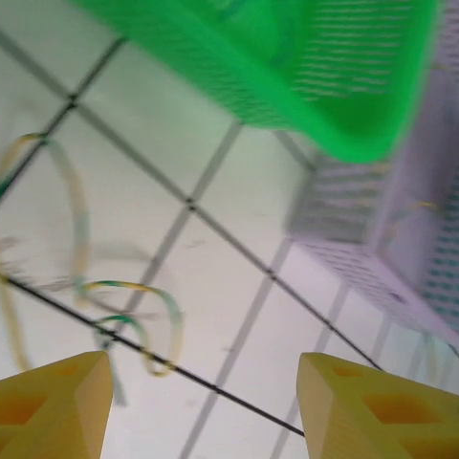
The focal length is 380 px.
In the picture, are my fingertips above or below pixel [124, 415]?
above
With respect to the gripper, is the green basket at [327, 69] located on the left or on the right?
right
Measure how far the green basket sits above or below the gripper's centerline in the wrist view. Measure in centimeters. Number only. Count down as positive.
-5.6
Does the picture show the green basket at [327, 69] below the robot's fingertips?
no
